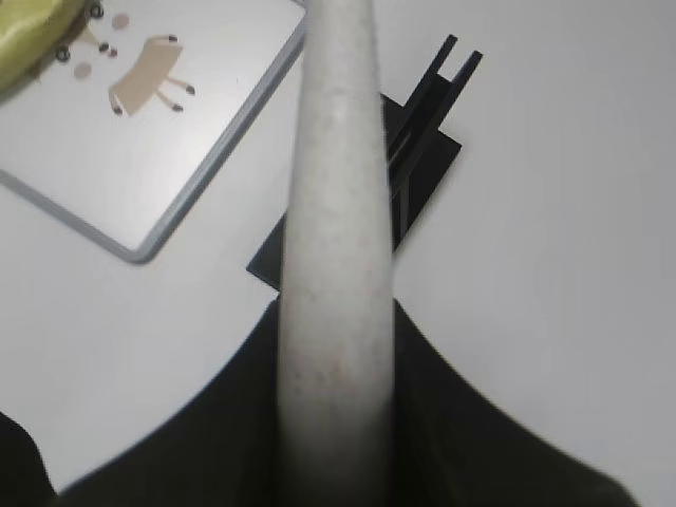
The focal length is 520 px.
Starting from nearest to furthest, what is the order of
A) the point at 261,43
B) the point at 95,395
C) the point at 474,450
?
the point at 474,450 < the point at 95,395 < the point at 261,43

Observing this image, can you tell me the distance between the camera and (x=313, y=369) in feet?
0.278

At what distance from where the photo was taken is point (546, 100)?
1.248 ft

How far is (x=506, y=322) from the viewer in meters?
0.363

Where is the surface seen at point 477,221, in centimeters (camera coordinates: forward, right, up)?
(36.8, 9.8, 0.9)

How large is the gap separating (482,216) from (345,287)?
11.83 inches

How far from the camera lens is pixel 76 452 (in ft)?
1.093

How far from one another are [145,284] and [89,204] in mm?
64

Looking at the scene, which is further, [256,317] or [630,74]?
[630,74]

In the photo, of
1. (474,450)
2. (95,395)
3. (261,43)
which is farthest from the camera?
(261,43)

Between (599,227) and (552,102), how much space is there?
0.096 meters

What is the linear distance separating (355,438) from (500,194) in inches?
12.36

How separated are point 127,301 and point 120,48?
0.172 meters

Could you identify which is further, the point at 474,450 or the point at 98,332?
the point at 98,332

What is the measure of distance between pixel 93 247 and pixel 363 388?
311 millimetres

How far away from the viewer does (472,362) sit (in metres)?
0.358

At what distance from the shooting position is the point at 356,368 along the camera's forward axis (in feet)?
0.278

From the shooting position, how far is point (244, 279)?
1.157 feet

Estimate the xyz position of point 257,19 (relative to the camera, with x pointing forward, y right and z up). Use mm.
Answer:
(366, -58, 150)

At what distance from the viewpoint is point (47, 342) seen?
1.110 feet

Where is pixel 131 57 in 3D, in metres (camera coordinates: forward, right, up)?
(0.357, -0.142, 0.120)

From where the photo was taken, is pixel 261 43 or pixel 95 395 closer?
pixel 95 395

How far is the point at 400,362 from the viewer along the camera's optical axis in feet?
0.292
